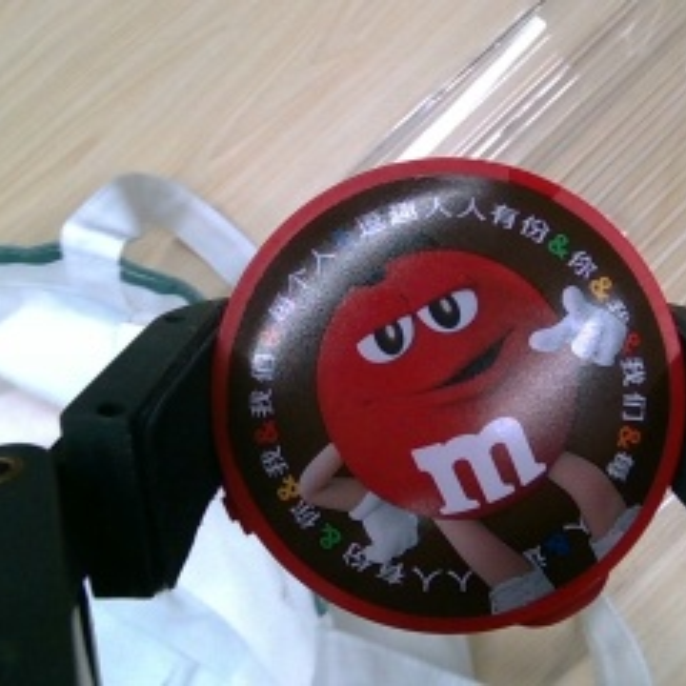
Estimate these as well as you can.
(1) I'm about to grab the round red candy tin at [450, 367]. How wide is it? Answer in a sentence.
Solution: The estimated width of the round red candy tin at [450, 367] is 2.2 in.
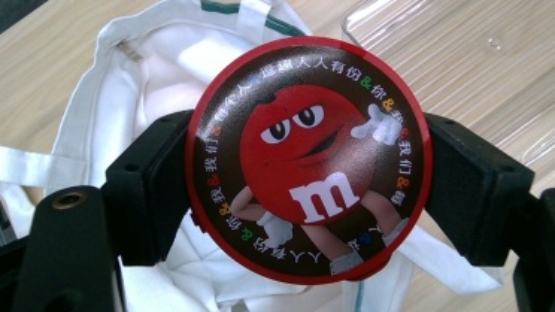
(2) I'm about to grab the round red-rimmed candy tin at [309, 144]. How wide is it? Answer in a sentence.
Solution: The estimated width of the round red-rimmed candy tin at [309, 144] is 2.3 in.
